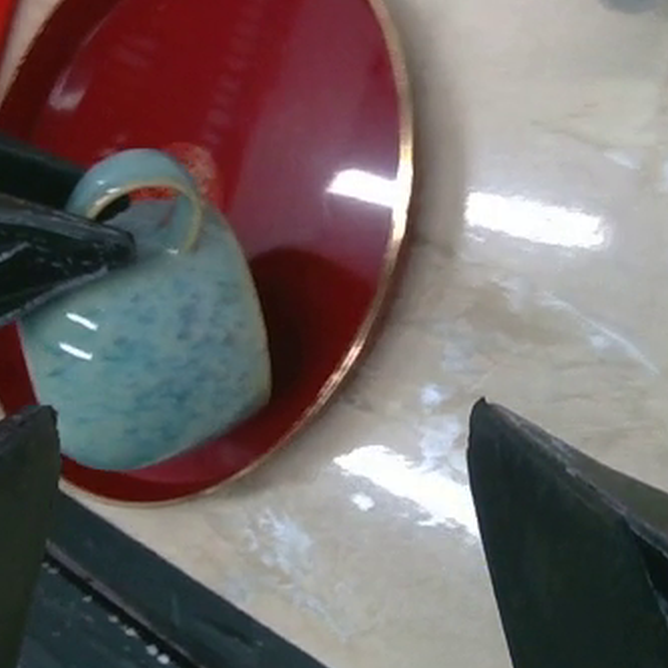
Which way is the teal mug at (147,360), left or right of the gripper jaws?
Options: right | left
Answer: left
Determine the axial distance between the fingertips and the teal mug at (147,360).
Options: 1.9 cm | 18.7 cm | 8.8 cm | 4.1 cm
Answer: 8.8 cm
